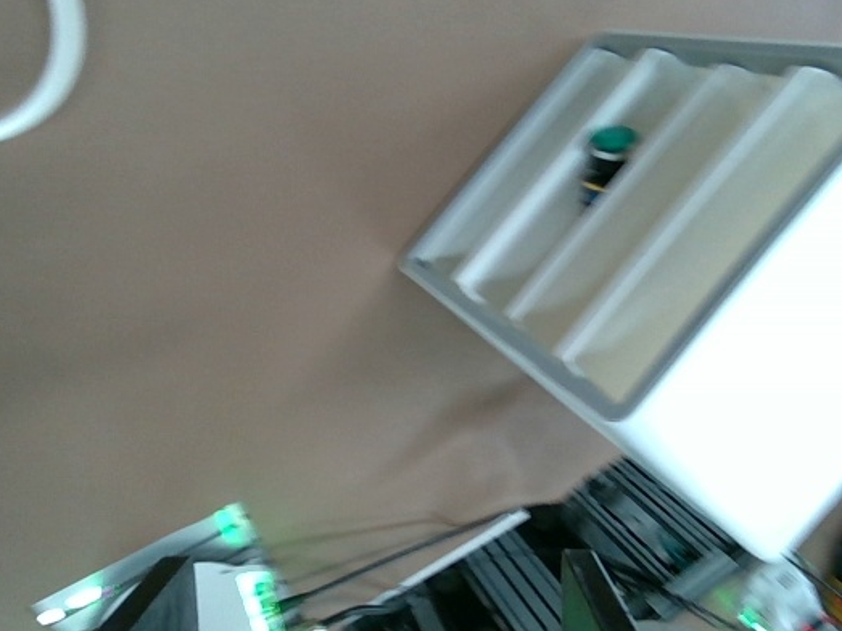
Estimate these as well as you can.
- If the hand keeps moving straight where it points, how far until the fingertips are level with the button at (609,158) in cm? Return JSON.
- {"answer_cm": 35.3}
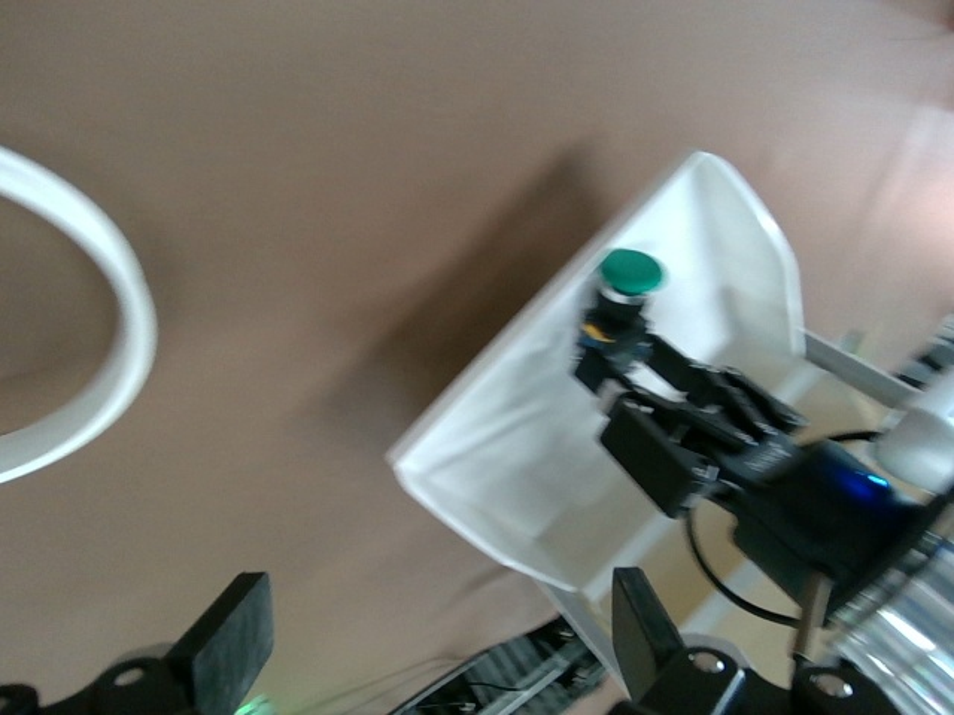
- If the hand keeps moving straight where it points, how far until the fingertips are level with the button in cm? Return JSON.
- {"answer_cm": 16.9}
